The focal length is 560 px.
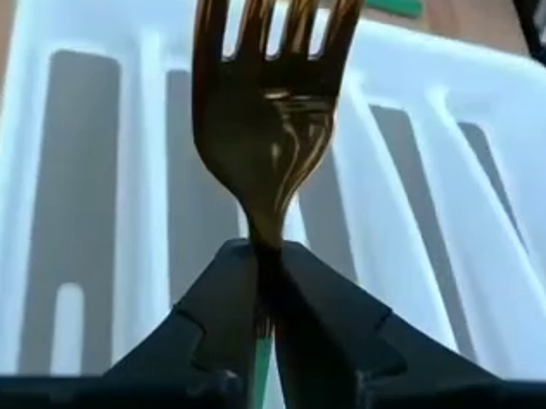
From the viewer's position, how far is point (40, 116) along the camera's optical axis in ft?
0.81

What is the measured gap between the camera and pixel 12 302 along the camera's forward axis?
20.5 cm

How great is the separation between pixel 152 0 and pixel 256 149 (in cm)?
17.7

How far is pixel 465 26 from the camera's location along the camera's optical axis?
1.424 feet

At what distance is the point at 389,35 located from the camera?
1.015 feet

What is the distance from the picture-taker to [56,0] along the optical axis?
23.2 centimetres

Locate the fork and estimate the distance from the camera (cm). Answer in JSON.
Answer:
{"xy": [284, 61], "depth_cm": 10.3}

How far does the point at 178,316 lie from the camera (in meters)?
0.07

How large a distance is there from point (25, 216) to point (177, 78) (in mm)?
107

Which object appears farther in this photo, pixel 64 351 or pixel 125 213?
pixel 125 213

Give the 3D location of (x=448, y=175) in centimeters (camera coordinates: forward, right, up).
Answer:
(31.7, 9.3, 1.6)

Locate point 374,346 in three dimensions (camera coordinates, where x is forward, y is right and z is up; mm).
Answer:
(67, 11, -16)

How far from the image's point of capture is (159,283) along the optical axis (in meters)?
0.23

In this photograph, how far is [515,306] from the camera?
0.892 feet

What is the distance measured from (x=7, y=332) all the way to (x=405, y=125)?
237mm

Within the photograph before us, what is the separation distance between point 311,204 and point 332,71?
0.18 meters

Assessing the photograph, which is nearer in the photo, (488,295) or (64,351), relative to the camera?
(64,351)

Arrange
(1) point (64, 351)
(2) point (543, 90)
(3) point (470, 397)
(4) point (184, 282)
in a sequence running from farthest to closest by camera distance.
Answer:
(2) point (543, 90), (4) point (184, 282), (1) point (64, 351), (3) point (470, 397)
